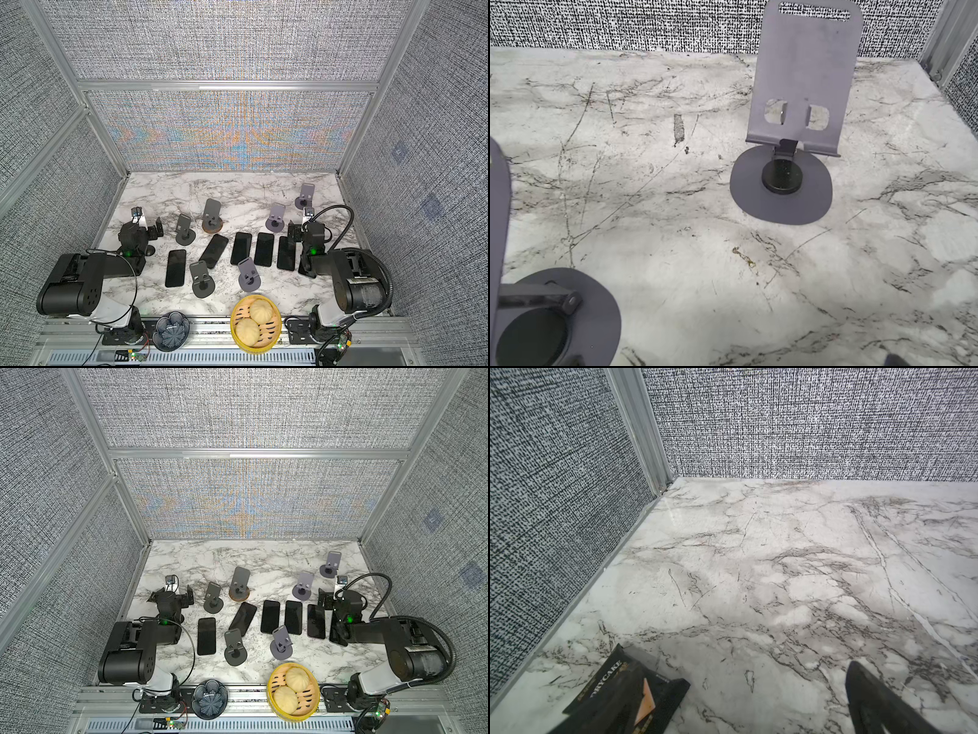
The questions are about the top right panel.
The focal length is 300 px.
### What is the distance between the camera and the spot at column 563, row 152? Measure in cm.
Around 26.1 centimetres.

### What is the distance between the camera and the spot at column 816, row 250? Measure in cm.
Around 20.0 centimetres.

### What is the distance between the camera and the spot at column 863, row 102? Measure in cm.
Around 32.9 centimetres.

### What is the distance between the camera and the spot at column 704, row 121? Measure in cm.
Around 29.5 centimetres.

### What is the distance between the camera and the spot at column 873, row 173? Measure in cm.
Around 25.2 centimetres.

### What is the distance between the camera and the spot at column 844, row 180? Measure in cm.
Around 24.6 centimetres.

